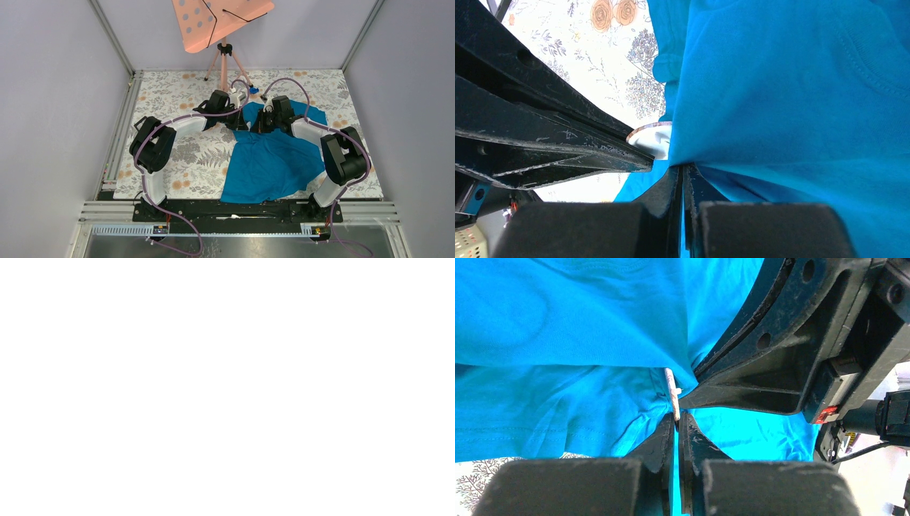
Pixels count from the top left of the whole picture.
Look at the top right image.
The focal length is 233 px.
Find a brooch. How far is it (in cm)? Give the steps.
Position in the image: (652, 139)
Edge pixels: (626, 140), (669, 140)
Apparent size = 669 - 626 = 43 px
True size ~ 2.3 cm
Distance = focal length * true size / apparent size = 233 * 2.3 / 43 = 12.5 cm
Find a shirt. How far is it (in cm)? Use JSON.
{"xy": [788, 97], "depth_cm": 16.4}
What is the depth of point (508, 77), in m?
0.091
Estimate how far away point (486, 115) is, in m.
0.083
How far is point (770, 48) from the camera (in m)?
0.161
